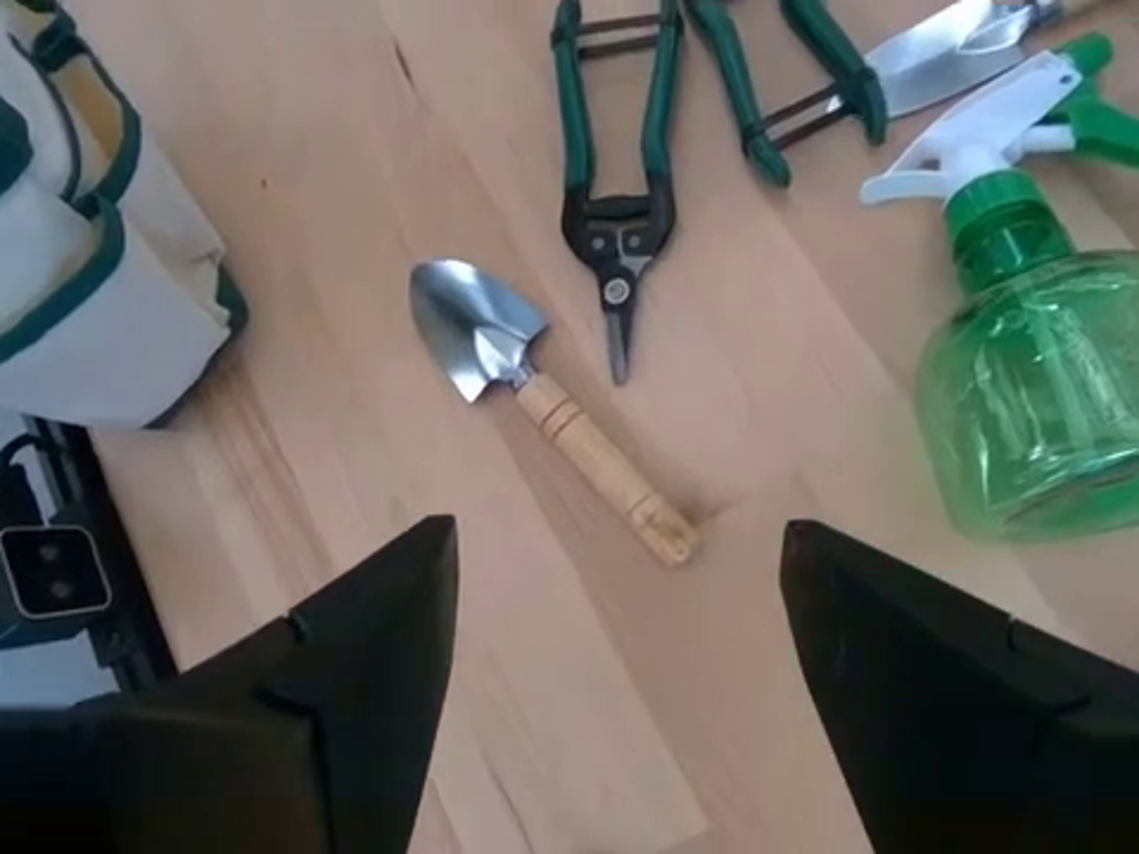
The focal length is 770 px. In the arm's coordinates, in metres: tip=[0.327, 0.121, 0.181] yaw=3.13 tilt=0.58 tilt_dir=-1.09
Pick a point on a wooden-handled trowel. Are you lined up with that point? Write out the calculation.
Wooden-handled trowel: at (549, 409)
Where the gripper would land: (735, 544)
Error right in the image: about -0.070 m
Error up in the image: about 0.052 m
Image right, in the arm's axes = (cos(yaw), sin(yaw)) = (cos(3.13), sin(3.13)) = (-1.000, 0.012)
Image up, in the arm's axes = (-sin(yaw), cos(yaw)) = (-0.012, -1.000)
Move = error right * image right + error up * image up = -0.070 * (-1.000, 0.012) + 0.052 * (-0.012, -1.000) = (0.069, -0.053) m
Target = tip + move = (0.327, 0.121) + (0.069, -0.053) = (0.396, 0.068) m
Length of the move = sqrt(0.069^2 + (-0.053)^2) = 0.087 m
Lined up (within 0.02 m)? 0.087 >= 0.02, so no
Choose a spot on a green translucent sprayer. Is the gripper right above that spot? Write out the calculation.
Green translucent sprayer: at (1085, 378)
Where the gripper would land: (735, 544)
Error right in the image: about 0.099 m
Error up in the image: about 0.046 m
Image right, in the arm's axes = (cos(yaw), sin(yaw)) = (cos(3.13), sin(3.13)) = (-1.000, 0.012)
Image up, in the arm's axes = (-sin(yaw), cos(yaw)) = (-0.012, -1.000)
Move = error right * image right + error up * image up = 0.099 * (-1.000, 0.012) + 0.046 * (-0.012, -1.000) = (-0.100, -0.045) m
Target = tip + move = (0.327, 0.121) + (-0.100, -0.045) = (0.227, 0.076) m
Length of the move = sqrt((-0.100)^2 + (-0.045)^2) = 0.110 m
Lined up (within 0.02 m)? 0.110 >= 0.02, so no
